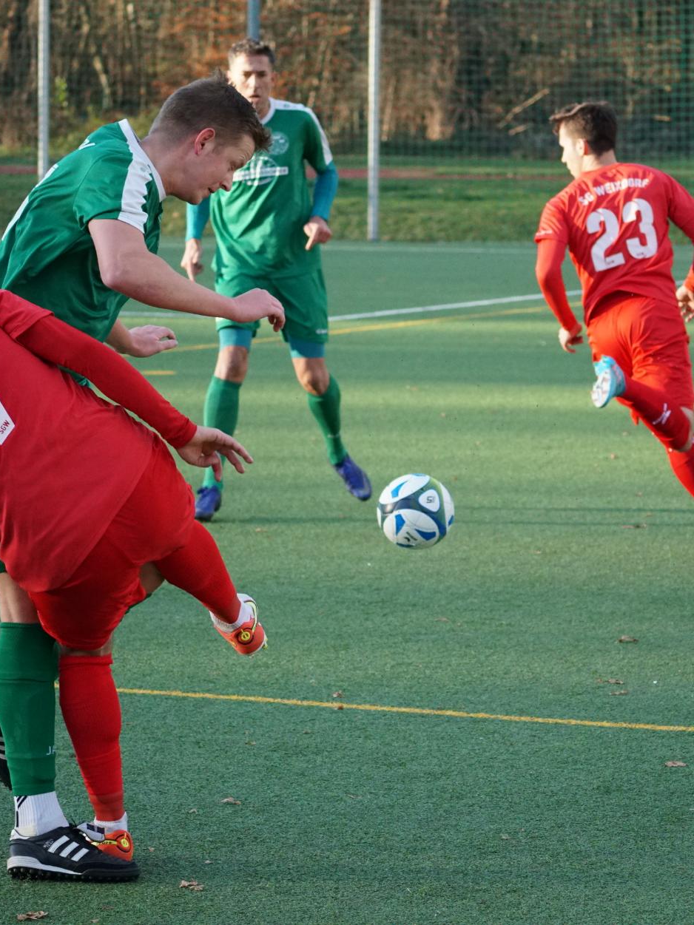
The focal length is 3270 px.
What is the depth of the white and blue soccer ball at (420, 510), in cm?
1053.1
